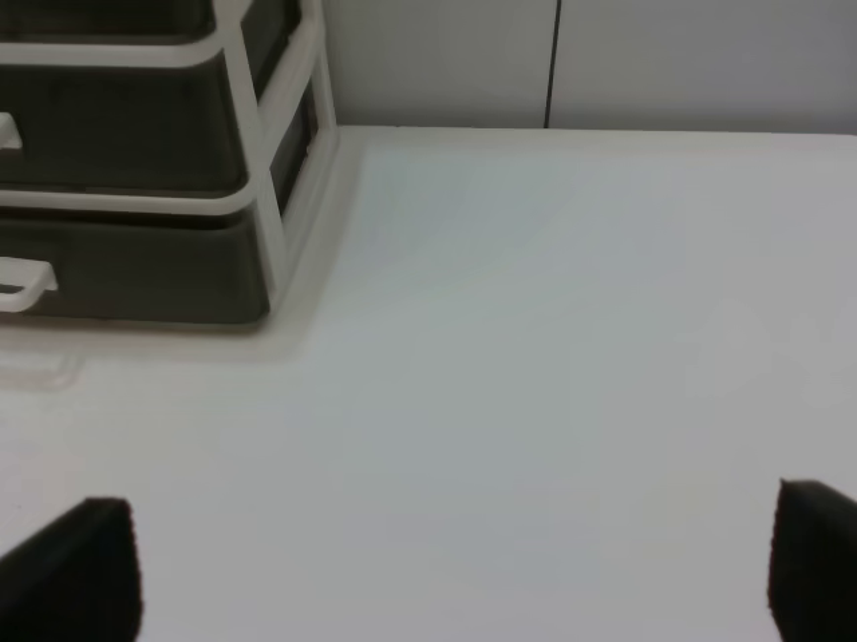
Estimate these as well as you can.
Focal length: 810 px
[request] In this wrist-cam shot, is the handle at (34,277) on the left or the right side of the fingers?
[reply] left
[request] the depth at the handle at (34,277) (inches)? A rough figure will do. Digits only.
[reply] 18
